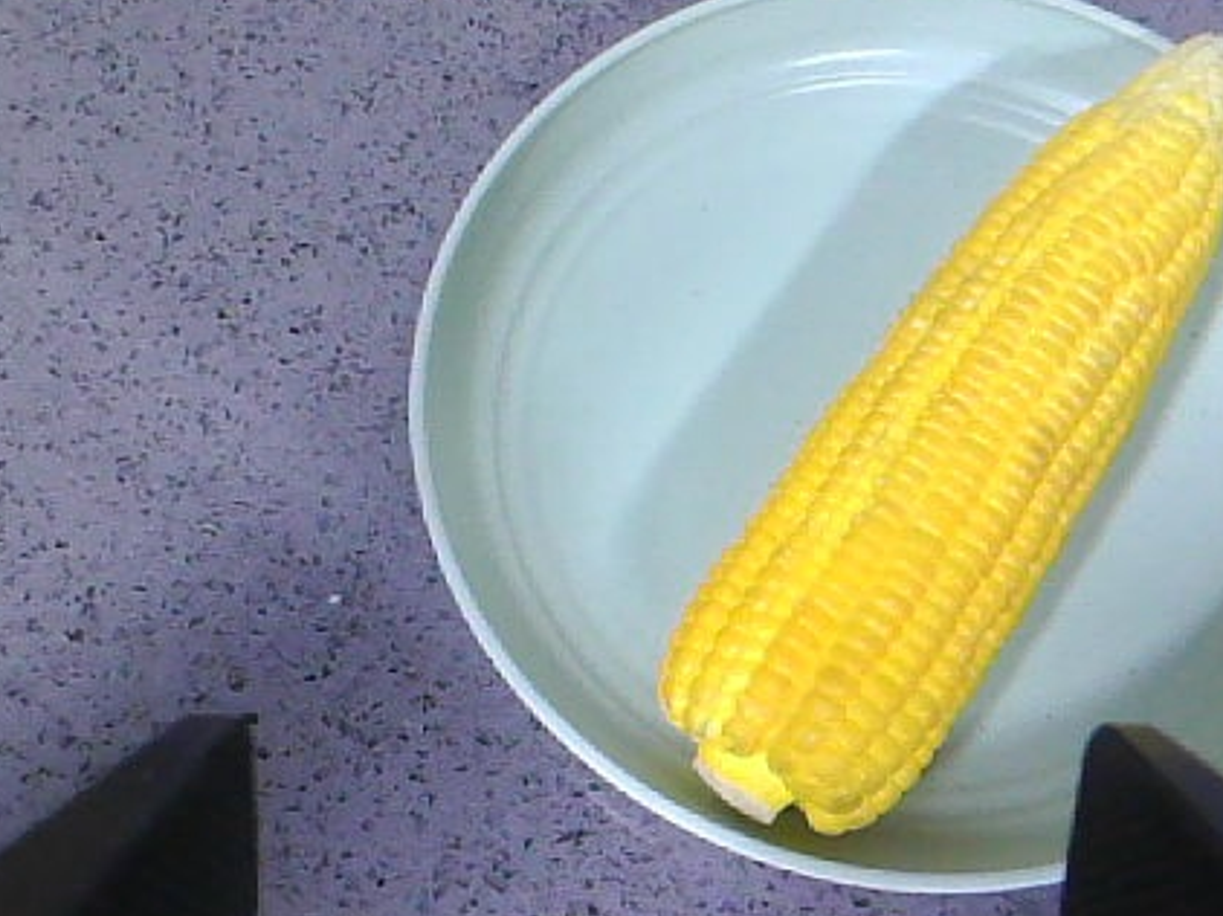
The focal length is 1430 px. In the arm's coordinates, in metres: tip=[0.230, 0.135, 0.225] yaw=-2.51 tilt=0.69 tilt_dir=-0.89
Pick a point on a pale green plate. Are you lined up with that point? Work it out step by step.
Pale green plate: at (618, 369)
Going straight down, the gripper lands at: (692, 880)
Error right in the image ≈ -0.018 m
Error up in the image ≈ 0.105 m
Image right, in the arm's axes = (cos(yaw), sin(yaw)) = (cos(-2.51), sin(-2.51)) = (-0.807, -0.590)
Image up, in the arm's axes = (-sin(yaw), cos(yaw)) = (0.590, -0.807)
Move = error right × image right + error up × image up = -0.018 × (-0.807, -0.590) + 0.105 × (0.590, -0.807) = (0.076, -0.074) m
Goal = tip + move = (0.230, 0.135) + (0.076, -0.074) = (0.306, 0.061) m
Distance to move = √(0.076² + (-0.074)²) = 0.106 m
Lined up (within 0.02 m)? 0.106 ≥ 0.02, so no
